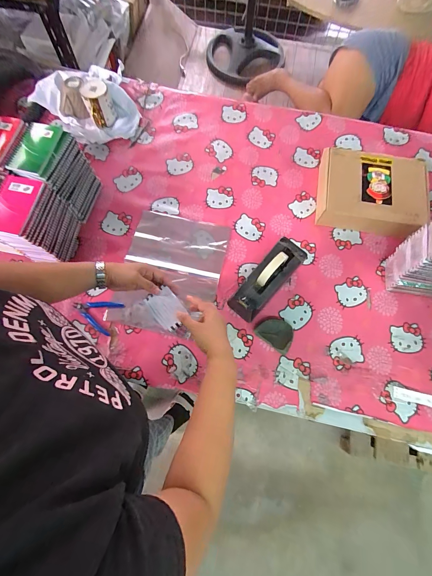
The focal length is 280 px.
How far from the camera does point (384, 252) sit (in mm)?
749

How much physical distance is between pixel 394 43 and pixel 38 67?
121.2cm

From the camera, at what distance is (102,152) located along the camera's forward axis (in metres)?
0.841

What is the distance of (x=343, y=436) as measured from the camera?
1.260 m

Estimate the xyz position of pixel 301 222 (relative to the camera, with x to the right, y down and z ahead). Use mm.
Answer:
(240, -183, 779)

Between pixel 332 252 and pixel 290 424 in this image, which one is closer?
pixel 332 252

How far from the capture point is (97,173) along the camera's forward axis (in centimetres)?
79.8

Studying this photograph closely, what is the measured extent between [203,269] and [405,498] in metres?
1.247

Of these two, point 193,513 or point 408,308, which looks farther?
point 408,308

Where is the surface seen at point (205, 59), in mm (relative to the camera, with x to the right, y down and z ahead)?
(-51, -1138, 1377)

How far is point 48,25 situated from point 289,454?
1.734m

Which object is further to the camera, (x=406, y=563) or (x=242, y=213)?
(x=406, y=563)

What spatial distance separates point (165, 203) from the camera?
78.7 cm

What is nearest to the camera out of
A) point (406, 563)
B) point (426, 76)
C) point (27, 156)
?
point (27, 156)

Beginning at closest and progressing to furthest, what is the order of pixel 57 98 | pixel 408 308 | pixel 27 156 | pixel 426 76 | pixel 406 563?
pixel 27 156 < pixel 408 308 < pixel 57 98 < pixel 406 563 < pixel 426 76

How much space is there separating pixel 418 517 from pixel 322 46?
2.247 meters

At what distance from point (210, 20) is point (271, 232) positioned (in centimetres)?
141.8

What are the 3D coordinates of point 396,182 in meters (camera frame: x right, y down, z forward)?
(0.483, -0.282, 0.741)

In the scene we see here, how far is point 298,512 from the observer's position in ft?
3.824

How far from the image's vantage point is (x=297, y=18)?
4.547 feet

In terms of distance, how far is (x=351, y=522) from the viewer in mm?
1113

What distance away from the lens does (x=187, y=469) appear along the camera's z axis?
0.351 metres

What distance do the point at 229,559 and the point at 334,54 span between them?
2075 millimetres
